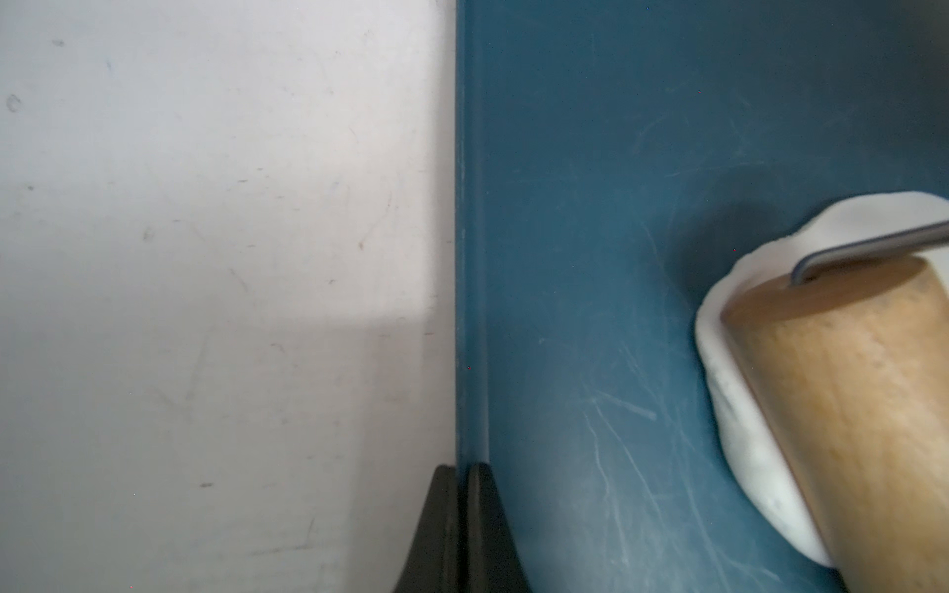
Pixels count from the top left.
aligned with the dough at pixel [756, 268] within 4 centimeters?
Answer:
no
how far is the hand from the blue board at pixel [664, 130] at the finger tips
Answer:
11.9 centimeters
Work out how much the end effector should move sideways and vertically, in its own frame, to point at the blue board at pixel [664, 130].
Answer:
right by 6.4 centimeters, up by 8.2 centimeters
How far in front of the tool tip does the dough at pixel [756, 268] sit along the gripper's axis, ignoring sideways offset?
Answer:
3.0 centimeters
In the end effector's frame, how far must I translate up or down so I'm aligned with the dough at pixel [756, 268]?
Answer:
up by 4.8 centimeters
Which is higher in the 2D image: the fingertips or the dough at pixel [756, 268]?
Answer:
the dough at pixel [756, 268]
